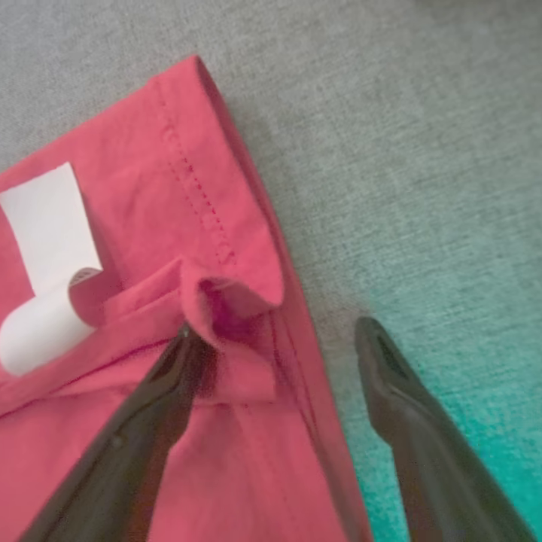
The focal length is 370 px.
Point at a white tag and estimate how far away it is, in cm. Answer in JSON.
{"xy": [44, 328], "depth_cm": 10.0}
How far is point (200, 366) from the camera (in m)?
0.098
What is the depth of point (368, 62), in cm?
10.3
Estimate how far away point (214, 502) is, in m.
0.101
